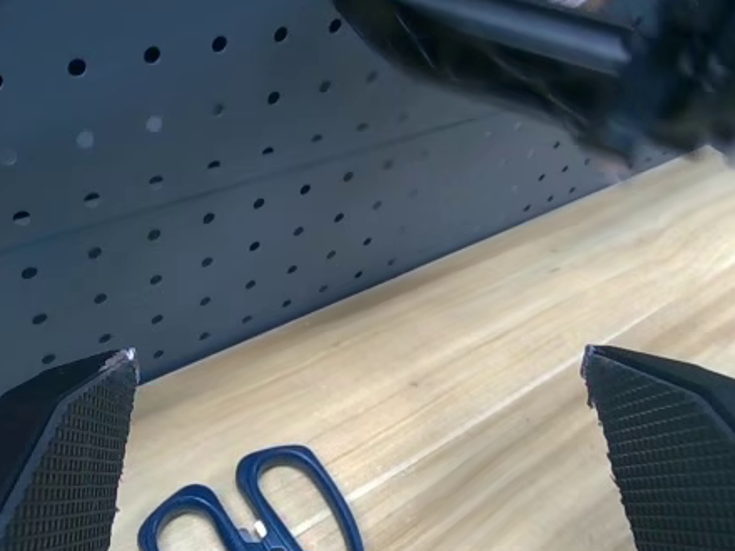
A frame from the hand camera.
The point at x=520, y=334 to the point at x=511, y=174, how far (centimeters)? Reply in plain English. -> Straight-line distance, the point at x=520, y=334 to the point at x=511, y=174: 9.7 centimetres.
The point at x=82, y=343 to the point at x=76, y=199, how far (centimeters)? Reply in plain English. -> Straight-line distance, the point at x=82, y=343 to the point at x=76, y=199: 7.4 centimetres.
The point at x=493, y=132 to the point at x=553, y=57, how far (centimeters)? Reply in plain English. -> Straight-line distance, the point at x=493, y=132 to the point at x=553, y=57: 19.6 centimetres.
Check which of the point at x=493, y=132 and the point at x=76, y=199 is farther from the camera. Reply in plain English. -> Out of the point at x=493, y=132 and the point at x=76, y=199, the one further from the camera is the point at x=493, y=132.
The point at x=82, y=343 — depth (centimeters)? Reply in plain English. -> Looking through the camera, the point at x=82, y=343 is about 26.4 centimetres away.
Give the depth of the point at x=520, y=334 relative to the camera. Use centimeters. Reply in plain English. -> The point at x=520, y=334 lies at roughly 37.8 centimetres from the camera.
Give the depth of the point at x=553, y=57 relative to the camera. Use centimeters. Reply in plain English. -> Along the camera's viewing axis, the point at x=553, y=57 is 16.8 centimetres out.
